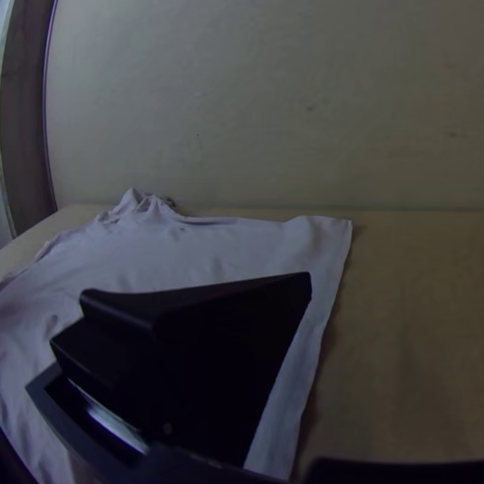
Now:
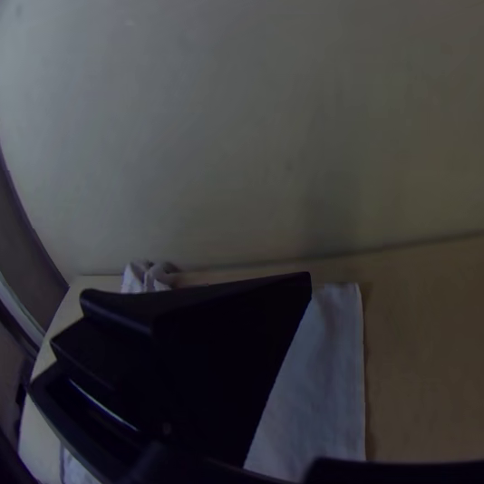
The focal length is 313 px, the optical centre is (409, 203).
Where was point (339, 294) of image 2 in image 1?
[330, 222]
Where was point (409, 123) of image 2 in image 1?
[420, 91]
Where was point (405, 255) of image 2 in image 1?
[400, 215]
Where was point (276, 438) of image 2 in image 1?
hidden
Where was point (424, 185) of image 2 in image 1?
[426, 150]
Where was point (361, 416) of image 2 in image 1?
[326, 310]
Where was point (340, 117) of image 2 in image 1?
[365, 77]
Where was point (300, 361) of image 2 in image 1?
[275, 264]
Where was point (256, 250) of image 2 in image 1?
[259, 194]
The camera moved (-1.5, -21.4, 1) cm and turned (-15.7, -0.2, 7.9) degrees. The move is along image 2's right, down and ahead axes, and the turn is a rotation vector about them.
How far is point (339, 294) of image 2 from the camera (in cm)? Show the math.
Same point in image 1: (330, 222)
Lens distortion: too large to triangulate
Depth by eye ≈ 44.4 cm
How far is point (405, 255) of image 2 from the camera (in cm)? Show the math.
Same point in image 1: (400, 215)
Lens distortion: small
Without the rotation = (400, 215) rotated by (15.7, 0.2, -7.9) degrees = (397, 129)
Parallax in y = 129 - 255 = -126 px
Pixels from centre = 129 - 203 = -74 px
Depth = (focal length × move down - pixels from centre × move ahead) / parallax = (313 × (-21.4) - (-74) × 1) / (-126) = (-6698.2 - (-74)) / (-126) = -6624.2 / (-126) = 52.6 cm
